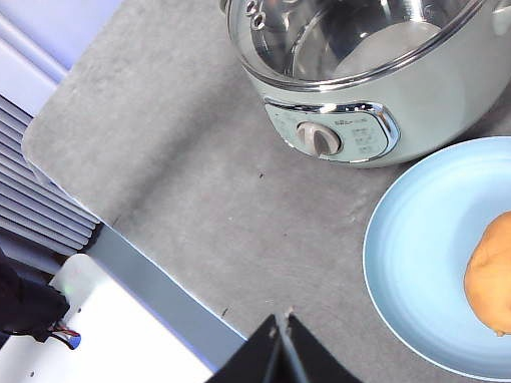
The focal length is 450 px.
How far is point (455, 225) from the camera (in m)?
0.393
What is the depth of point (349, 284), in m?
0.418
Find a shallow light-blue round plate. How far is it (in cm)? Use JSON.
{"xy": [428, 223], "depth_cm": 40.3}
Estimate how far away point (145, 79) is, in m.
0.668
